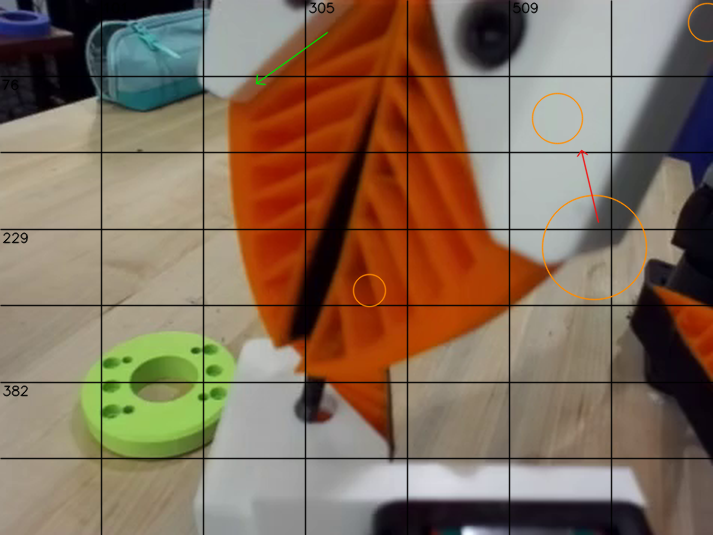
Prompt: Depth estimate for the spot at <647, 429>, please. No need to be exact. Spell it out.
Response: Three hundred fifty-two millimetres

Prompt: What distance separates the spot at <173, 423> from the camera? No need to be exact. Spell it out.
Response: Two hundred ninety-one millimetres

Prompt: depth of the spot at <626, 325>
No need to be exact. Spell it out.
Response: Four hundred forty-eight millimetres

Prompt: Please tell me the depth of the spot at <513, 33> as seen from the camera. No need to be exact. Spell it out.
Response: Eighty-seven millimetres

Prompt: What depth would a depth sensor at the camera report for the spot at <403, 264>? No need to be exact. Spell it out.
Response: One hundred fourteen millimetres

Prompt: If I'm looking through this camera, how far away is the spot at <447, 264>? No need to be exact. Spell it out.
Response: One hundred six millimetres

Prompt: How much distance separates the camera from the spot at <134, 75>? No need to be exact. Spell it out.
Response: Six hundred seventy millimetres

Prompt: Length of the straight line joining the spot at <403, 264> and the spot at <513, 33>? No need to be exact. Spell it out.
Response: Forty-eight millimetres

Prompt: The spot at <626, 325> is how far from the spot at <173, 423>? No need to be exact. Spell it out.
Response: Three hundred sixty-two millimetres

